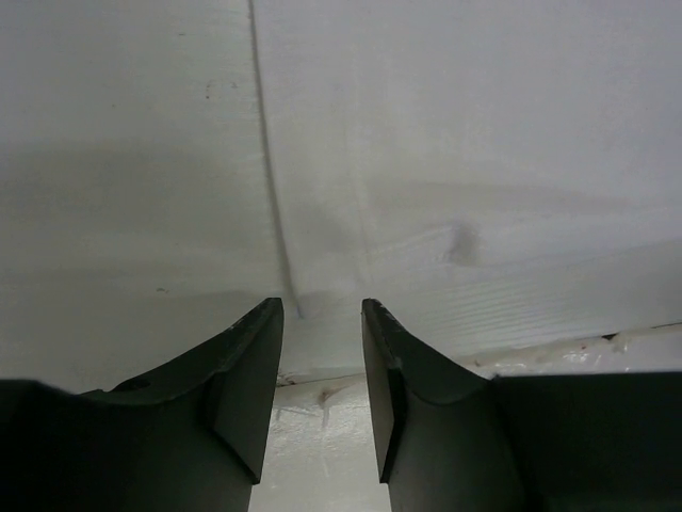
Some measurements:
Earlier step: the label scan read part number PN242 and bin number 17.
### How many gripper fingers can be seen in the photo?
There are two gripper fingers.

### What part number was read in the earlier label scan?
PN242

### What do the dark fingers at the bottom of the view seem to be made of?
Hard, dark plastic

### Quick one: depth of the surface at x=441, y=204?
6.9 inches

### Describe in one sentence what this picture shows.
Dark gripper fingers reach in from the bottom edge over a whitish, slightly uneven surface with a thin dark line running down it and a rough seam near the bottom.

